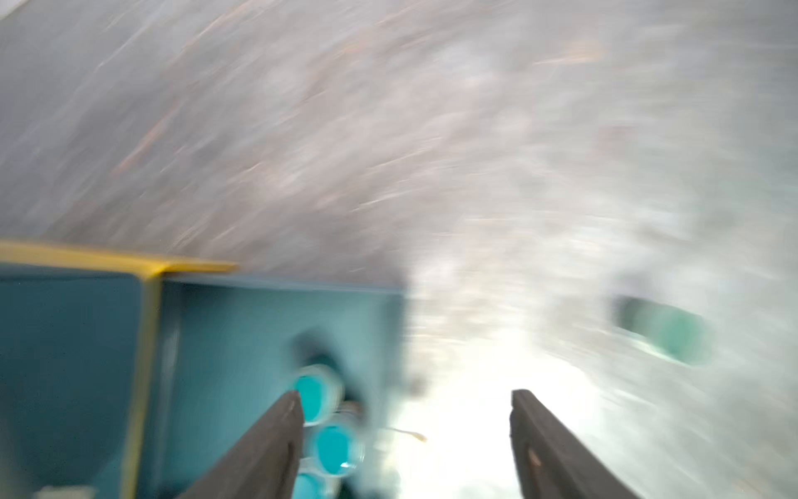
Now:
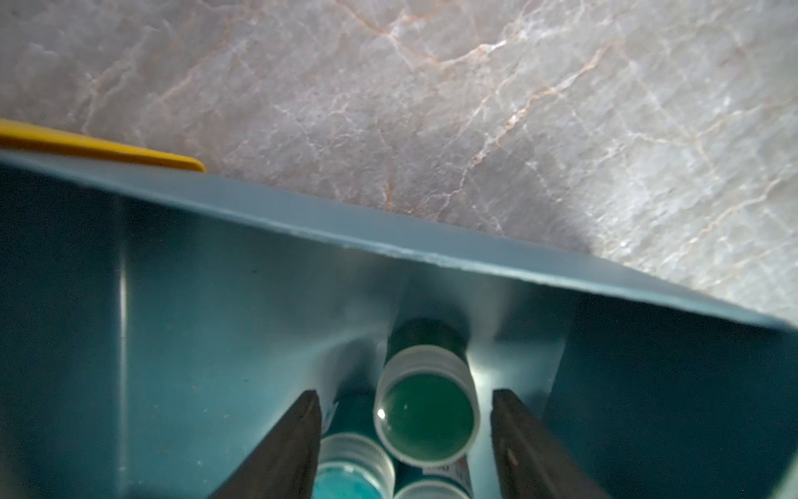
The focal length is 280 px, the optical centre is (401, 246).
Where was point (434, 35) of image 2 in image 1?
[339, 203]
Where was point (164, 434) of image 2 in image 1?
[198, 437]
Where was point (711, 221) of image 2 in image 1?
[474, 269]
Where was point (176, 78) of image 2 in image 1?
[221, 231]
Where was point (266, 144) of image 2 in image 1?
[264, 257]
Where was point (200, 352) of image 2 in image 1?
[225, 376]
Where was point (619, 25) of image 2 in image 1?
[415, 193]
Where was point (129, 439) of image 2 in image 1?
[175, 445]
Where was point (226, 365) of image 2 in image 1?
[240, 383]
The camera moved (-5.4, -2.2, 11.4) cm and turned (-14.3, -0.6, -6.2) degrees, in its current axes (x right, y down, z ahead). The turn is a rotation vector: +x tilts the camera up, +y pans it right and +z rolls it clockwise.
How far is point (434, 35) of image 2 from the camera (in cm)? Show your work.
Same point in image 1: (339, 203)
Lens distortion: small, but non-square pixels can throw off triangulation
Depth by eye ≈ 10.2 cm
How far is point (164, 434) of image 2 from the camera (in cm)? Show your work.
Same point in image 1: (198, 437)
Lens distortion: small, but non-square pixels can throw off triangulation
Depth by eye ≈ 14.2 cm
